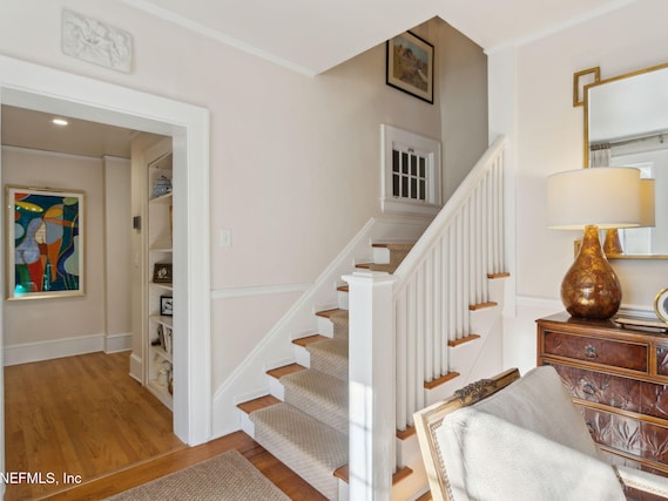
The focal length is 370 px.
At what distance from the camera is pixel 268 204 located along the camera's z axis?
2.57m

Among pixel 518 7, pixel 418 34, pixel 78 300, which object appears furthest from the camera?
pixel 78 300

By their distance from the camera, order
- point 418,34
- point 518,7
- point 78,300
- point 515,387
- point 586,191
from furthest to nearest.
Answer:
point 78,300
point 418,34
point 518,7
point 586,191
point 515,387

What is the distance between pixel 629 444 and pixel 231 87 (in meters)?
2.81

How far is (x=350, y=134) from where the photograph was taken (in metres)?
3.10

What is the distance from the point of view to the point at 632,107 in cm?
193

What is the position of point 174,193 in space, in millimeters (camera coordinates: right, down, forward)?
(-1007, -362, 2336)

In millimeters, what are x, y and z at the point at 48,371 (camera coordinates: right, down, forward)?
(-2933, 1242, 3788)

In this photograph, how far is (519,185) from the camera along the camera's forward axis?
93.8 inches

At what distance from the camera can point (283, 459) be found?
2064mm

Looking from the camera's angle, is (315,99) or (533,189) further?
(315,99)

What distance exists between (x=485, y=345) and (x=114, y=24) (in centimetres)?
273

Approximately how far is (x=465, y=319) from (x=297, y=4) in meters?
1.96

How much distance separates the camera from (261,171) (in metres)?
2.54

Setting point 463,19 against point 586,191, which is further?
point 463,19

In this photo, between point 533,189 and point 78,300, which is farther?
point 78,300

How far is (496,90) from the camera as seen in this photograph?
2477mm

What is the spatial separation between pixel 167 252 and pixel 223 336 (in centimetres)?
129

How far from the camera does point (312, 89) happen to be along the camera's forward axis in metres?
2.84

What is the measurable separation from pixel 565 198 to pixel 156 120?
2.16 metres

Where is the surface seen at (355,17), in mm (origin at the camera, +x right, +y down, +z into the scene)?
(118, -1318, 2112)

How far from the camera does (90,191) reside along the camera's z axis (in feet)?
14.9

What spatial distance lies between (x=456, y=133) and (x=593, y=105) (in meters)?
1.92
